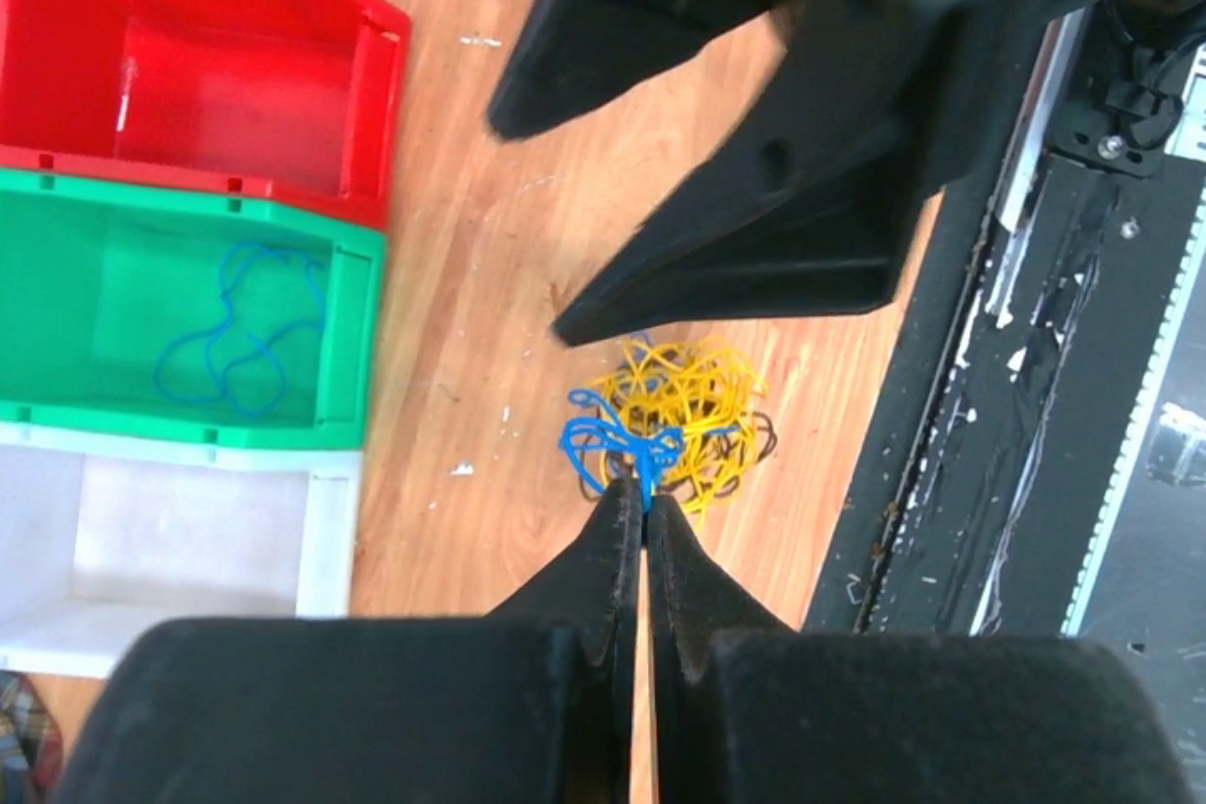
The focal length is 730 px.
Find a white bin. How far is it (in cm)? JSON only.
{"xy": [114, 535], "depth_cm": 42.3}
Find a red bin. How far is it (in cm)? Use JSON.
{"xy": [208, 96], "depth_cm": 41.7}
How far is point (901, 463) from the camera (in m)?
0.450
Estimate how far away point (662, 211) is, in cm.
14.0
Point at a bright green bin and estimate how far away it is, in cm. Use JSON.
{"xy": [104, 260], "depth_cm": 41.5}
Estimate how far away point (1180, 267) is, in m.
0.444
